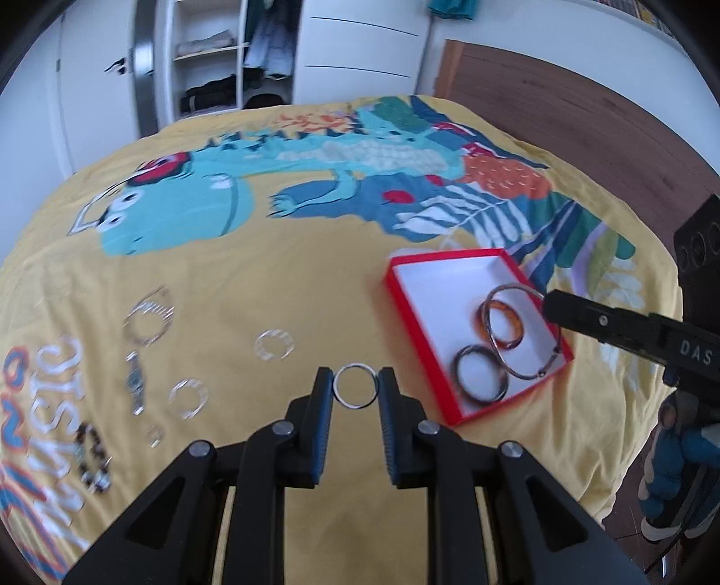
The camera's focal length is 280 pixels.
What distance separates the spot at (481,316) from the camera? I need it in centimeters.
34.2
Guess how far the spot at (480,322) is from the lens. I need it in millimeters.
334
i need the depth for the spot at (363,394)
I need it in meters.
0.261
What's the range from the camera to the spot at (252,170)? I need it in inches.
20.1
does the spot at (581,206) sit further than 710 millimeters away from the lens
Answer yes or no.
No.
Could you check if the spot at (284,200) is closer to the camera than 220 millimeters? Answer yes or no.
No.
